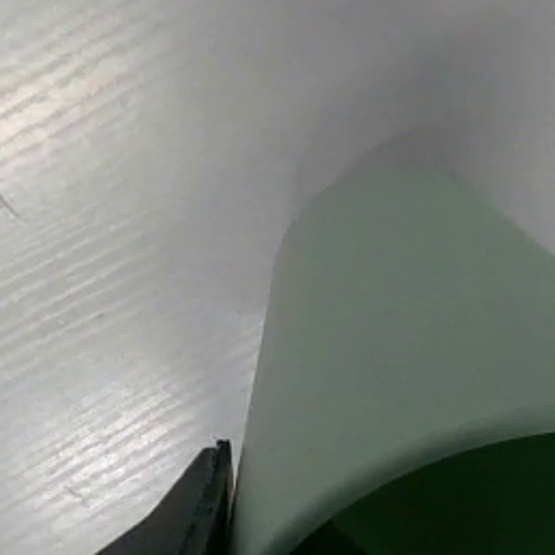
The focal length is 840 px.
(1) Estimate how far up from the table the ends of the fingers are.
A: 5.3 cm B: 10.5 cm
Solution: B: 10.5 cm
